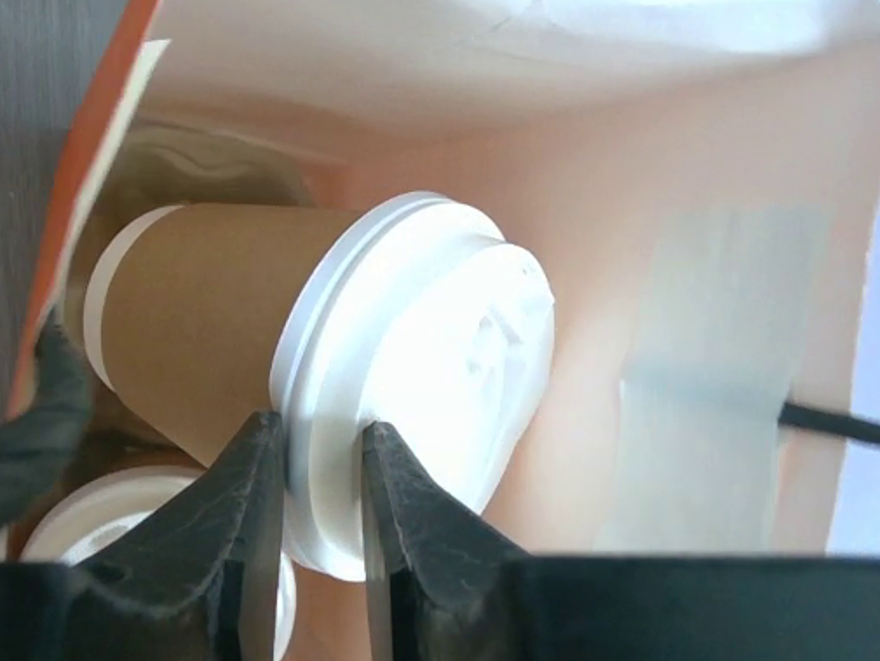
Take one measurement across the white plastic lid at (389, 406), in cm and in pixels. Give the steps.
Real span ≈ 8.3 cm
Edges: (311, 565), (485, 216)
Span in the image = √((485 − 311)² + (565 − 216)²) = 390 px
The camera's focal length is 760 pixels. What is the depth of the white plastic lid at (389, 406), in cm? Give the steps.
Depth = focal length × real span / span in the image = 760 × 8.3 / 390 = 16.2 cm
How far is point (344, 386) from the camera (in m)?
0.143
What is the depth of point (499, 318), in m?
0.168
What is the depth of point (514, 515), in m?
0.215
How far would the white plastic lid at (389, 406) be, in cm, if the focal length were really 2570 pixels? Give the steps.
Depth = focal length × real span / span in the image = 2570 × 8.3 / 390 = 54.7 cm
